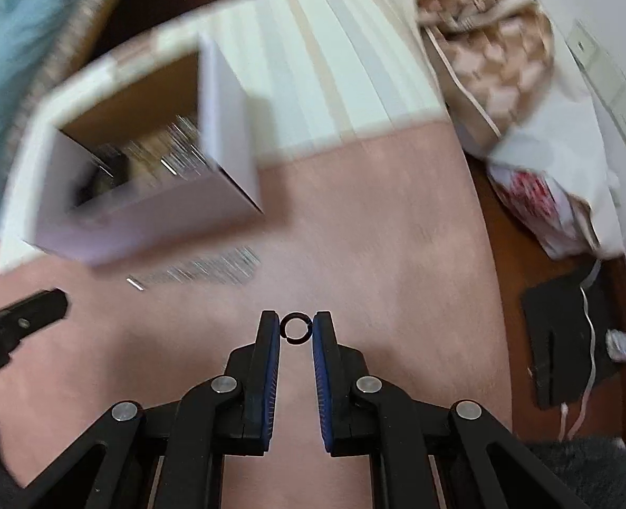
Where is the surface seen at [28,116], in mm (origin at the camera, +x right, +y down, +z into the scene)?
(-545, -260, 403)

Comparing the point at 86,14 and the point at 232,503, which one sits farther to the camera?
the point at 86,14

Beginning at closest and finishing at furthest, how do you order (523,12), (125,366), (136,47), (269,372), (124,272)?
(269,372) → (125,366) → (124,272) → (136,47) → (523,12)

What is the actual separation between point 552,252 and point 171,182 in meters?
0.67

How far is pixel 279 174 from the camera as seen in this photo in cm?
22.2

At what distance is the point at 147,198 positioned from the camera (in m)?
0.17

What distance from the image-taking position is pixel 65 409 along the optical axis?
21.2 centimetres

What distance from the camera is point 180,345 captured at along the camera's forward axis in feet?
0.67

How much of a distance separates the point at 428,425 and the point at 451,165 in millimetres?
177

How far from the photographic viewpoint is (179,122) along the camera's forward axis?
0.25 m

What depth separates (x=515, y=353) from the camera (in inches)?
20.53

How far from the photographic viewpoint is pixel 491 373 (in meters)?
0.16

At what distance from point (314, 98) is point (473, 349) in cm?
21.0

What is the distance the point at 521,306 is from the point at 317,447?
0.55 meters

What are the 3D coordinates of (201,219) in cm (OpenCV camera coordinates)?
(-7.8, -2.4, 21.8)

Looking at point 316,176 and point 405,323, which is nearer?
point 405,323

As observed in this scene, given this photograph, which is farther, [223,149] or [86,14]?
[86,14]

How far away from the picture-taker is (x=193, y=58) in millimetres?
202

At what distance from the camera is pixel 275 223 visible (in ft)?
0.70

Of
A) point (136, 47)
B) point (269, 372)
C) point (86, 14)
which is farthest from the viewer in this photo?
point (86, 14)

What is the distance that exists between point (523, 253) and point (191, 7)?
1.53 m

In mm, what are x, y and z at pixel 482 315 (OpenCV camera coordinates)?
(100, 37, 172)

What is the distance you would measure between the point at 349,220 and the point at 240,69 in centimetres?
18.3
